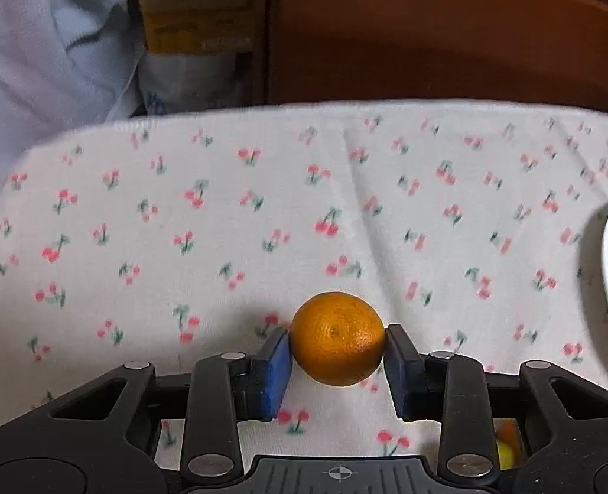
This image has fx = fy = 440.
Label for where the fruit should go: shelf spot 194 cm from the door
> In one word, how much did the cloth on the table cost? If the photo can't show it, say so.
Unknown
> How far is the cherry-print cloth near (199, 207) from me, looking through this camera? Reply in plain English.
24.3 cm, roughly.
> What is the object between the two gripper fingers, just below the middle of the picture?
It is a small round orange citrus fruit, like a mandarin.
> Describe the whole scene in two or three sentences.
A black gripper holds a round orange fruit above a table covered with a white cloth printed with small pink cherries and green leaves. Behind the table there is a brown wooden surface, with pale bluish fabric at the top left. The edge of a white round object shows at the right side.
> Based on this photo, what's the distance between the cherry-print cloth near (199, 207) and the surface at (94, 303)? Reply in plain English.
The distance is about 7.9 cm.
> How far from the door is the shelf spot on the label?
The label says the shelf spot is 194 cm from the door.
